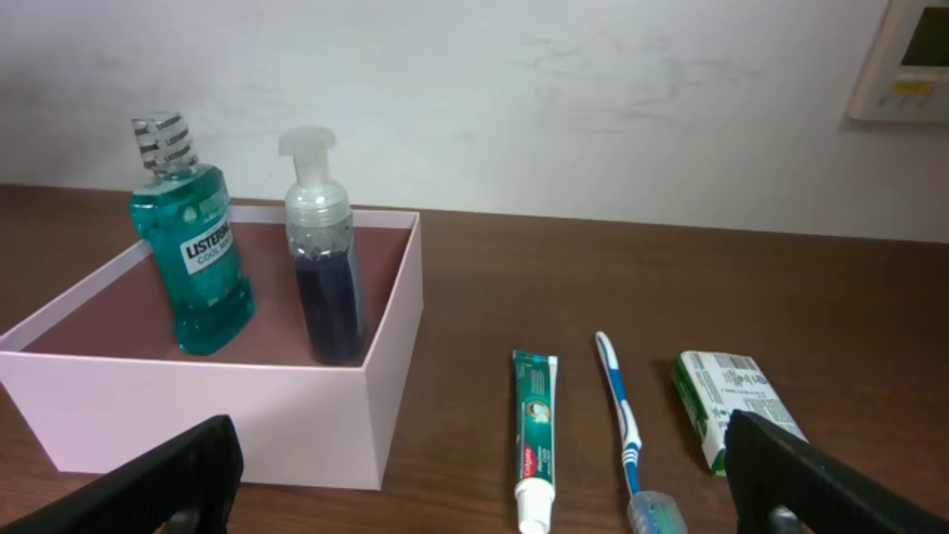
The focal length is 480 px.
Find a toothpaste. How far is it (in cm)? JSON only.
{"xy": [536, 368], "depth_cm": 35.1}
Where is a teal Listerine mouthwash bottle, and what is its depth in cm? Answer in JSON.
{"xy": [180, 205], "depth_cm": 31.9}
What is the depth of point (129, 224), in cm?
58.6
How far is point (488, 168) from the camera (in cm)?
60.6
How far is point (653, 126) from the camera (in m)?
0.56
